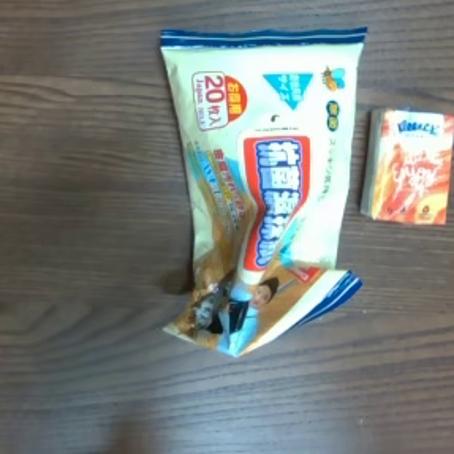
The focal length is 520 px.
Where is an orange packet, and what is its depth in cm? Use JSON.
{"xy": [405, 193], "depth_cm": 34.0}
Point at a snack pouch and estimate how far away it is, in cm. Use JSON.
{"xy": [261, 83], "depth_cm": 32.7}
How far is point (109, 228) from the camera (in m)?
0.364
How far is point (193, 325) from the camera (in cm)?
33.3
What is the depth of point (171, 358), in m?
0.371
